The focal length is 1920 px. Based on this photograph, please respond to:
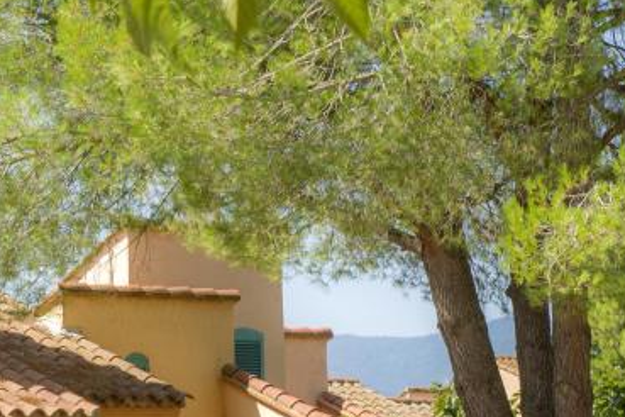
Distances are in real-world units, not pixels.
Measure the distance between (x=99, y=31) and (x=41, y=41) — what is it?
1869 millimetres

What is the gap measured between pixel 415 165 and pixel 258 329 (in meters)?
12.7

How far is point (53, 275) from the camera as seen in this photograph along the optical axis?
59.3 feet

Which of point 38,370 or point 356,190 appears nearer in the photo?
point 356,190

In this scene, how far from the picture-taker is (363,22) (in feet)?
4.42

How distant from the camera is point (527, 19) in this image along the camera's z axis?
1389cm

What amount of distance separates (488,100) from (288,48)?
1620 millimetres

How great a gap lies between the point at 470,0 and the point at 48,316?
1144 centimetres

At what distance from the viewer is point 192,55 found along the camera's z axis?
1366 centimetres

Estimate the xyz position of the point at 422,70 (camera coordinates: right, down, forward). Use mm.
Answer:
(769, -967, 13517)

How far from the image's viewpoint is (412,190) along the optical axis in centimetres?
1398

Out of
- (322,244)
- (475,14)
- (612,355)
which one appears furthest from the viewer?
(612,355)

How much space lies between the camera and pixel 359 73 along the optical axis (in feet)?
45.5

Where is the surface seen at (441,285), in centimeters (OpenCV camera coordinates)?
(114, 68, 1710)

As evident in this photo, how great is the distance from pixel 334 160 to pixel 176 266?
1148cm

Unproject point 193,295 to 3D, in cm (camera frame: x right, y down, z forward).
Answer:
(-151, 111, 2446)

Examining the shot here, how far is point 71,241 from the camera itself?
1726cm

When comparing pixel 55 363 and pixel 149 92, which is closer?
pixel 149 92

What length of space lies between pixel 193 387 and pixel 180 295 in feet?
3.86

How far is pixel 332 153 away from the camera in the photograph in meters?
13.9

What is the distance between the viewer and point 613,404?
64.0 feet

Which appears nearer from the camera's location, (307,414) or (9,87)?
(9,87)

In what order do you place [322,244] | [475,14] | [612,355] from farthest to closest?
[612,355] → [322,244] → [475,14]
